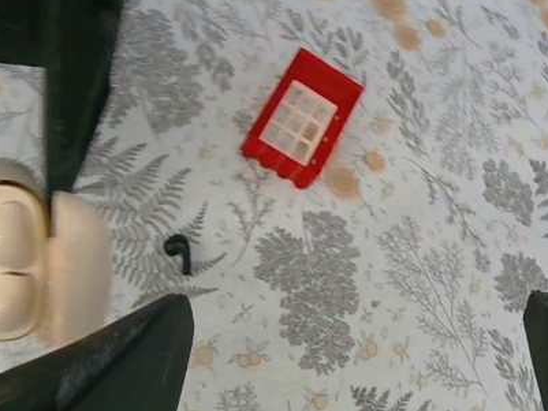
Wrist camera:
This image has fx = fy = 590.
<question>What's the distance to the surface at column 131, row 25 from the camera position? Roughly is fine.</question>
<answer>Close to 50 centimeters.</answer>
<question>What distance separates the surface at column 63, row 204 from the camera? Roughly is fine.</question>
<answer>That's 17 centimeters.</answer>
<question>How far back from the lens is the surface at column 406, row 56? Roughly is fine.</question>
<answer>Roughly 57 centimeters from the viewpoint.</answer>
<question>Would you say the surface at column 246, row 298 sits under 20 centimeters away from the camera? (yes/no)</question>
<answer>no</answer>
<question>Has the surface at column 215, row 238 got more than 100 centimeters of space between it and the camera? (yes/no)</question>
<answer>no</answer>
